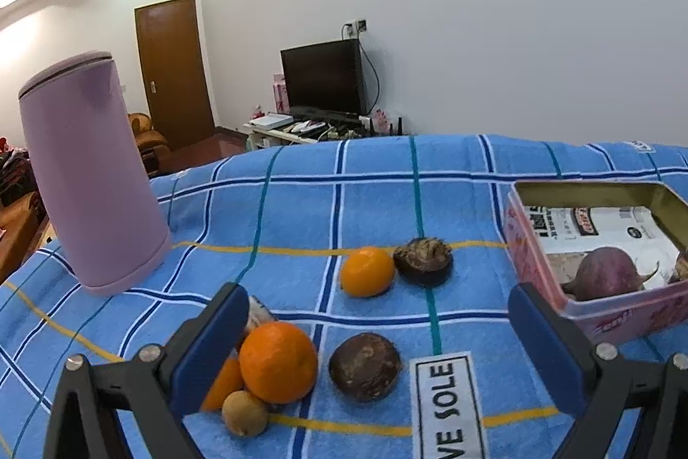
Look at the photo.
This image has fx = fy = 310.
Query: The small orange at (x=367, y=272) won't move. To reach it, does the large orange at (x=279, y=363) go up or down in the image?
Result: Up
Query: Is the small orange at (x=367, y=272) less broad than 89 millimetres?
Result: Yes
Query: where is the dark round fruit at (x=365, y=367) relative to the large orange at (x=279, y=363) in camera left/right, up/down, forward/back terms? Answer in mm.
Result: Right by 43 millimetres / down by 6 millimetres / forward by 12 millimetres
Query: To bring the blue checked cloth at (x=310, y=204) over to the dark round fruit at (x=365, y=367), does the robot need to move it down or up in the image?
Result: Down
Query: hey, quick one: if someone slid the dark round fruit at (x=365, y=367) over to the blue checked cloth at (x=310, y=204), would it be getting closer to the camera or farther from it?
Result: Farther
Query: To reach the small orange at (x=367, y=272), which is stationary, would the large orange at (x=279, y=363) move closer to the camera or farther from the camera?
Result: Farther
